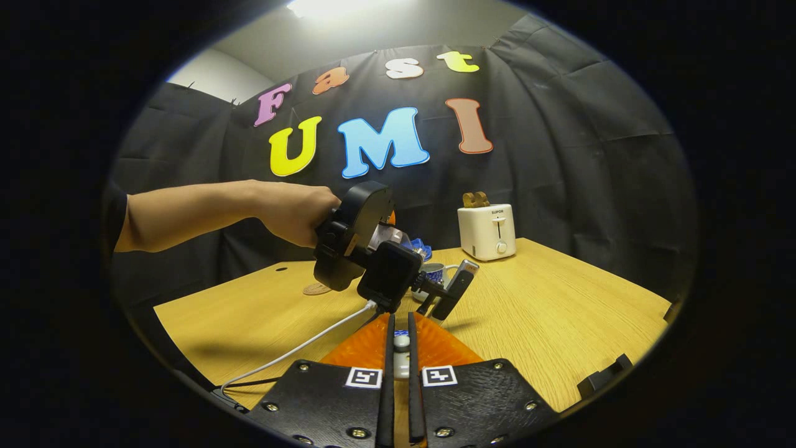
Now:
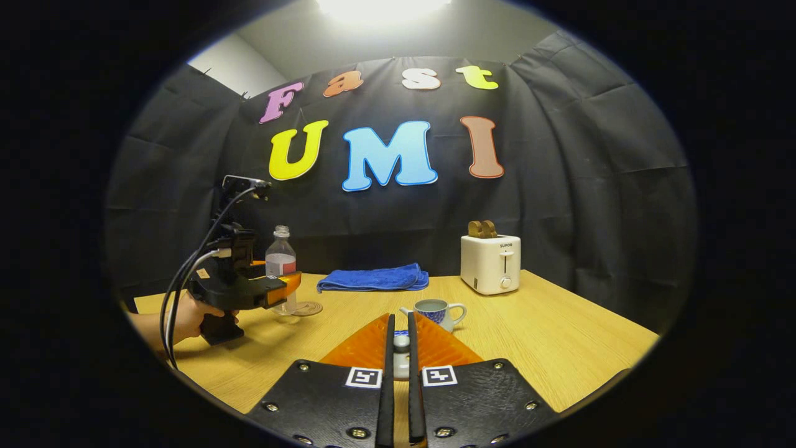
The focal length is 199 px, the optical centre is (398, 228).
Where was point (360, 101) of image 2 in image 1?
[349, 95]
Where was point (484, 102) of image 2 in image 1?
[467, 84]
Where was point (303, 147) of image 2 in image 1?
[300, 143]
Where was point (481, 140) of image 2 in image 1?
[468, 120]
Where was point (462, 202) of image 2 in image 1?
[456, 178]
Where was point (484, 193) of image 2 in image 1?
[476, 168]
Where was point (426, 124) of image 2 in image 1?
[414, 110]
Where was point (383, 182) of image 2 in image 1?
[379, 166]
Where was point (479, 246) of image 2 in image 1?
[472, 215]
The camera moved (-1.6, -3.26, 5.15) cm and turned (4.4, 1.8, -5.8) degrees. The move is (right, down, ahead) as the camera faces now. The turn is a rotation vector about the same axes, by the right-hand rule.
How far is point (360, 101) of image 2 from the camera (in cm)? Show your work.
In image 1: (349, 95)
Lens distortion: too large to triangulate
Depth ≈ 74.3 cm
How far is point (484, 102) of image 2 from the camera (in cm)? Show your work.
In image 1: (467, 84)
Lens distortion: too large to triangulate
Depth ≈ 68.6 cm
